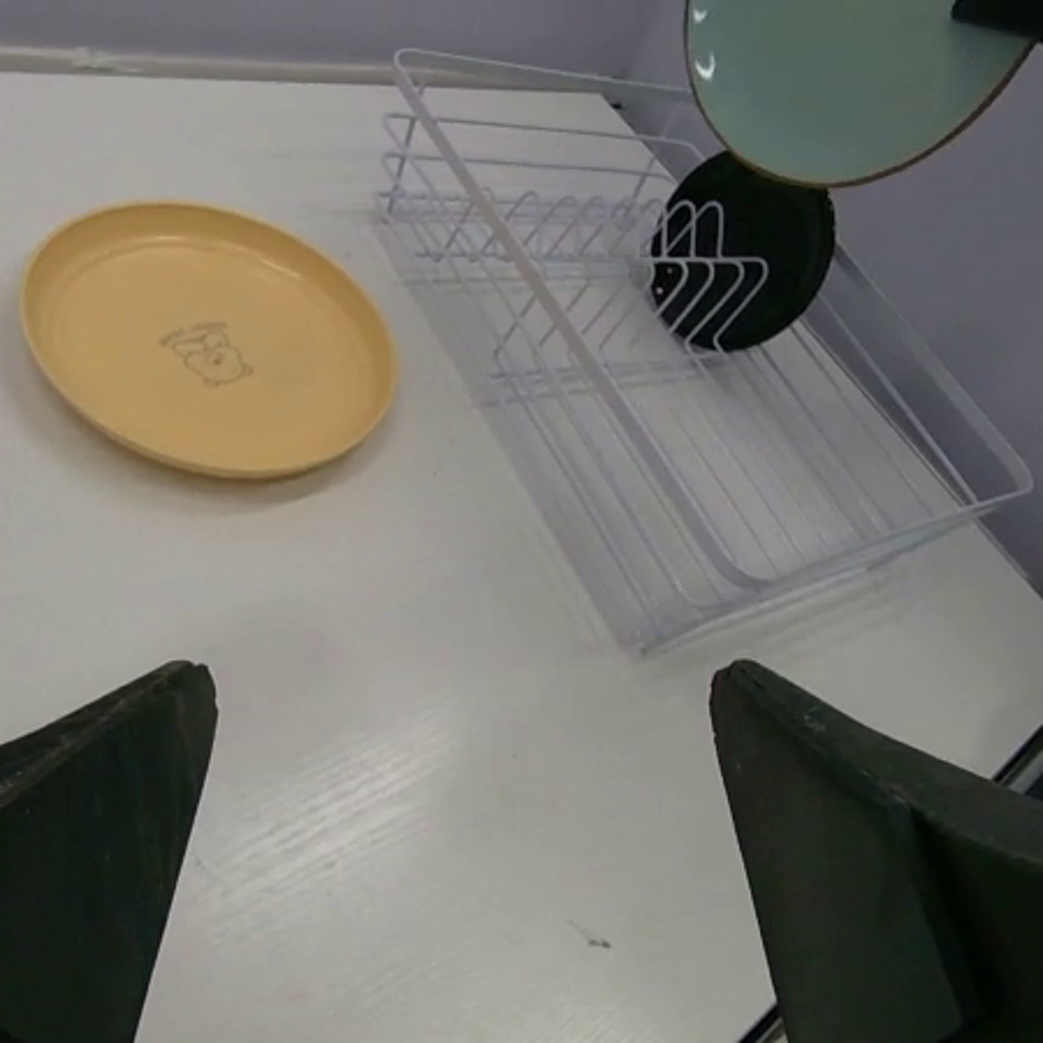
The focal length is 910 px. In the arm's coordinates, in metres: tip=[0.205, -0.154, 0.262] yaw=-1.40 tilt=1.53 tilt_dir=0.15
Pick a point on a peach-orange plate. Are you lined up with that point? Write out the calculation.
Peach-orange plate: pixel (205, 337)
Going straight down, the gripper lands at: (218, 989)
Gap right in the image: about -0.066 m
Gap up in the image: about 0.333 m
Image right, in the arm's axes = (cos(yaw), sin(yaw)) = (cos(-1.40), sin(-1.40)) = (0.170, -0.985)
Image up, in the arm's axes = (-sin(yaw), cos(yaw)) = (0.985, 0.170)
Move = gap right * image right + gap up * image up = -0.066 * (0.170, -0.985) + 0.333 * (0.985, 0.170) = (0.317, 0.122) m
New position = tip + move = (0.205, -0.154) + (0.317, 0.122) = (0.522, -0.032) m
Length of the move = sqrt(0.317^2 + 0.122^2) = 0.340 m
Lined up (within 0.02 m)? 0.340 >= 0.02, so no
